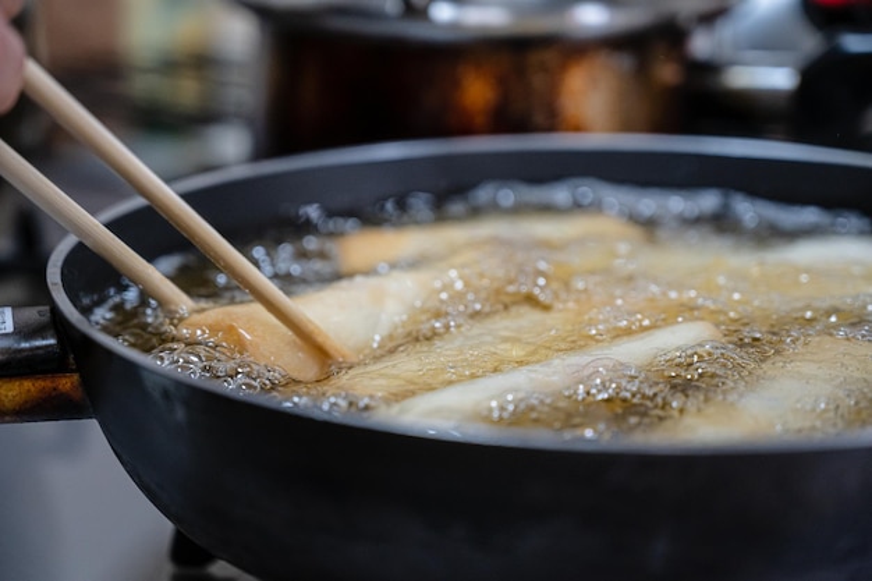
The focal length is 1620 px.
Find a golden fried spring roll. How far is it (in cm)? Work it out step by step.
Location: (546, 375)
Edges: (382, 414), (713, 328)
Size in pixels = sqrt((713 - 382)^2 + (414 - 328)^2) = 342 px
True size ≈ 9.9 cm
Distance = focal length * true size / size in pixels = 1620 * 9.9 / 342 = 46.9 cm
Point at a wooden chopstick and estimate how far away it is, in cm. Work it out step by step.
Location: (174, 209)
Edges: (24, 70), (350, 360)
Size in pixels = sqrt((350 - 24)^2 + (360 - 70)^2) = 436 px
True size ≈ 13.1 cm
Distance = focal length * true size / size in pixels = 1620 * 13.1 / 436 = 48.7 cm
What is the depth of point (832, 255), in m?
0.614
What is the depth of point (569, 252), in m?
0.627
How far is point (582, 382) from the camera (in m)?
0.470
